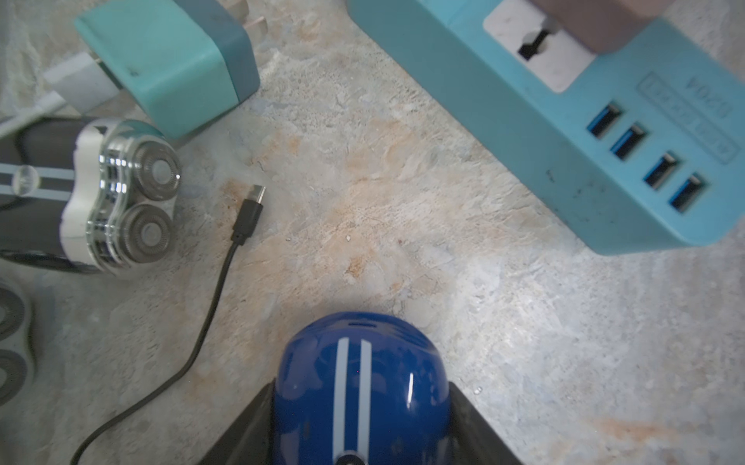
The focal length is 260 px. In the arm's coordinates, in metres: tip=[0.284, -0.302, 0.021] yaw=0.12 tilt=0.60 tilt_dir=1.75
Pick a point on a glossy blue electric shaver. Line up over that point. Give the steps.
Glossy blue electric shaver: pixel (363, 383)
Going straight down, the gripper lands at: (362, 391)
Error right in the image ≈ 0.002 m
Error up in the image ≈ 0.013 m
Image right, in the arm's axes = (cos(yaw), sin(yaw)) = (cos(0.12), sin(0.12)) = (0.993, 0.120)
Image up, in the arm's axes = (-sin(yaw), cos(yaw)) = (-0.120, 0.993)
Move = error right · image right + error up · image up = 0.002 · (0.993, 0.120) + 0.013 · (-0.120, 0.993) = (0.000, 0.013) m
Goal = tip + move = (0.284, -0.302) + (0.000, 0.013) = (0.284, -0.289) m
Length of the move = √(0.000² + 0.013²) = 0.013 m
Lined up to begin with (within 0.02 m)? 0.013 < 0.02, so yes
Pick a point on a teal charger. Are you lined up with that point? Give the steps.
Teal charger: pixel (169, 60)
Going straight down, the gripper lands at: (362, 391)
Error right in the image ≈ -0.063 m
Error up in the image ≈ 0.108 m
Image right, in the arm's axes = (cos(yaw), sin(yaw)) = (cos(0.12), sin(0.12)) = (0.993, 0.120)
Image up, in the arm's axes = (-sin(yaw), cos(yaw)) = (-0.120, 0.993)
Move = error right · image right + error up · image up = -0.063 · (0.993, 0.120) + 0.108 · (-0.120, 0.993) = (-0.076, 0.100) m
Goal = tip + move = (0.284, -0.302) + (-0.076, 0.100) = (0.208, -0.202) m
Length of the move = √((-0.076)² + 0.100²) = 0.126 m
Lined up (within 0.02 m)? 0.126 ≥ 0.02, so no
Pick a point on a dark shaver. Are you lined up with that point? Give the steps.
Dark shaver: pixel (121, 193)
Going straight down, the gripper lands at: (362, 391)
Error right in the image ≈ -0.080 m
Error up in the image ≈ 0.066 m
Image right, in the arm's axes = (cos(yaw), sin(yaw)) = (cos(0.12), sin(0.12)) = (0.993, 0.120)
Image up, in the arm's axes = (-sin(yaw), cos(yaw)) = (-0.120, 0.993)
Move = error right · image right + error up · image up = -0.080 · (0.993, 0.120) + 0.066 · (-0.120, 0.993) = (-0.087, 0.056) m
Goal = tip + move = (0.284, -0.302) + (-0.087, 0.056) = (0.197, -0.246) m
Length of the move = √((-0.087)² + 0.056²) = 0.103 m
Lined up (within 0.02 m)? 0.103 ≥ 0.02, so no
